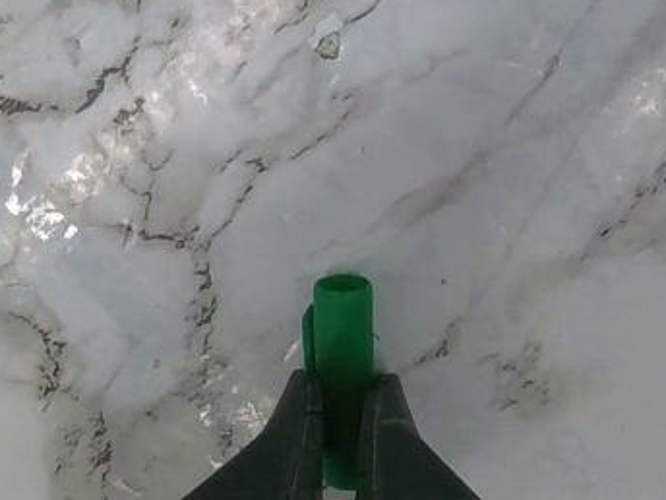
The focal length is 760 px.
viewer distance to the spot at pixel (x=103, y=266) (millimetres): 148
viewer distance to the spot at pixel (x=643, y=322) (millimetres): 143
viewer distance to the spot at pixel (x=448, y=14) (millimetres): 129
